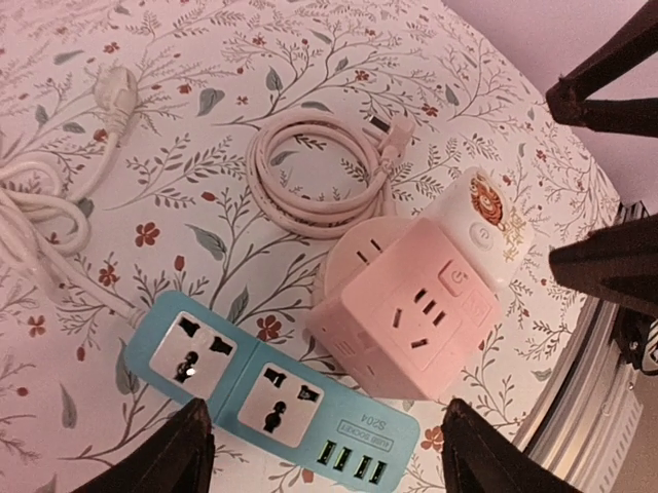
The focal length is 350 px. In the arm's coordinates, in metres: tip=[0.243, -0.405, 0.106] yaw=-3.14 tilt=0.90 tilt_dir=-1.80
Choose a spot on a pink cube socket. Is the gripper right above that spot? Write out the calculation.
Pink cube socket: at (411, 318)
Spot straight below the gripper: (283, 409)
Gap right in the picture ≈ 0.039 m
Gap up in the picture ≈ 0.037 m
Picture right, in the arm's axes = (cos(yaw), sin(yaw)) = (cos(-3.14), sin(-3.14)) = (-1.000, -0.002)
Picture up, in the arm's axes = (-sin(yaw), cos(yaw)) = (0.002, -1.000)
Move = gap right × picture right + gap up × picture up = 0.039 × (-1.000, -0.002) + 0.037 × (0.002, -1.000) = (-0.039, -0.037) m
Goal = tip + move = (0.243, -0.405) + (-0.039, -0.037) = (0.204, -0.442) m
Length of the move = √((-0.039)² + (-0.037)²) = 0.054 m
Lined up (within 0.02 m)? 0.054 ≥ 0.02, so no
